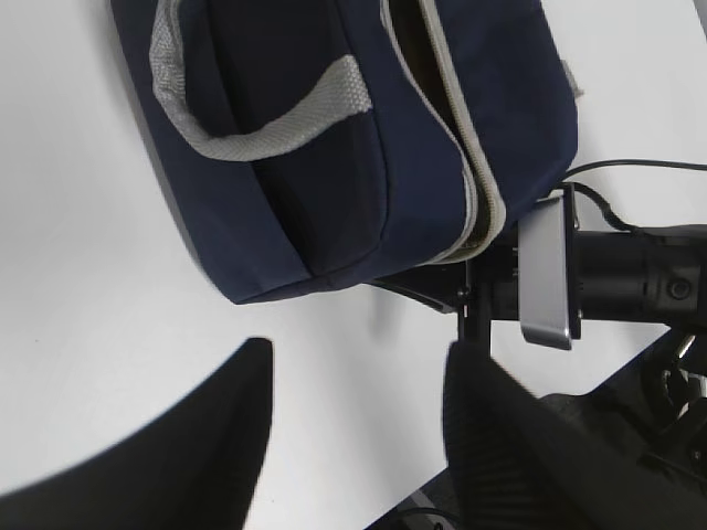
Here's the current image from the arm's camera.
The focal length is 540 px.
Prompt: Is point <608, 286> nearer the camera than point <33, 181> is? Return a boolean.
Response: True

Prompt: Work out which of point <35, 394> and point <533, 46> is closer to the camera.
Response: Point <533, 46>, by the look of it.

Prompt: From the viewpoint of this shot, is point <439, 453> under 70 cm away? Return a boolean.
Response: True

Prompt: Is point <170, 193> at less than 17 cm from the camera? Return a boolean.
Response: False

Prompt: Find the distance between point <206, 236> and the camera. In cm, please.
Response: That's 34.1 cm.

